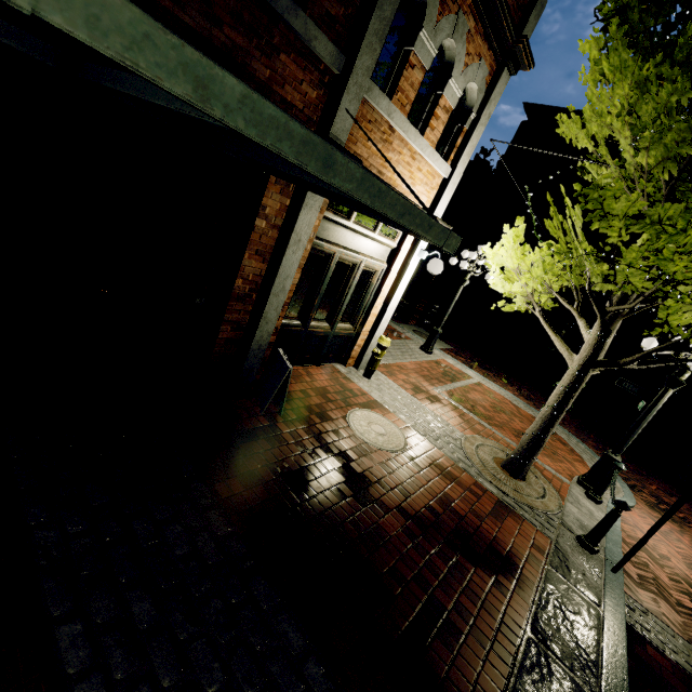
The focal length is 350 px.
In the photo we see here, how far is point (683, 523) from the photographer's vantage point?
7812 mm

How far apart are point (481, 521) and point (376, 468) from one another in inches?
60.4

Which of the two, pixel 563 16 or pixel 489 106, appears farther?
pixel 563 16

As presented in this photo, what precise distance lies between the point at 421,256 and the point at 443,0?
3519mm

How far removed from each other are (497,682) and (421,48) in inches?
266

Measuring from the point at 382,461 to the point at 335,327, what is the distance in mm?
2716

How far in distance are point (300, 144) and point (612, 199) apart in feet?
15.3

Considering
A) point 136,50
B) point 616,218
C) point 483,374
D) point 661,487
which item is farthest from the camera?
point 483,374

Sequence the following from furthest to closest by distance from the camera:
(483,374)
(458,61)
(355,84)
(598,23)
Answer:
(598,23)
(483,374)
(458,61)
(355,84)

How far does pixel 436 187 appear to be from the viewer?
20.6 feet

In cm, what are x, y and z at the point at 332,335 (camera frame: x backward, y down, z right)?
(-664, -20, -26)

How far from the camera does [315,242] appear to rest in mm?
5109

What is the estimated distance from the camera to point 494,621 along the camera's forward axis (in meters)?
3.27

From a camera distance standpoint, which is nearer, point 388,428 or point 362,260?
point 388,428

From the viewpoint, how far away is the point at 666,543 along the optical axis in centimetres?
653

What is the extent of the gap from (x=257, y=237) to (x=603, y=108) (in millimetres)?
4873

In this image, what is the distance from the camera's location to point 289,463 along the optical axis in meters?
4.02

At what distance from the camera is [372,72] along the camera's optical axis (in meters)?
4.37

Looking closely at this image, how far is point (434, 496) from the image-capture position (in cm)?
461

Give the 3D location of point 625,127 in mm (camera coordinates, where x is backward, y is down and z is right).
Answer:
(-4410, -2791, 3563)

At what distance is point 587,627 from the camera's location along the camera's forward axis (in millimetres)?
3637

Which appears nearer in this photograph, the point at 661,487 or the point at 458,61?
the point at 458,61

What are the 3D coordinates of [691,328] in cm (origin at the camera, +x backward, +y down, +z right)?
(-407, -21, 407)
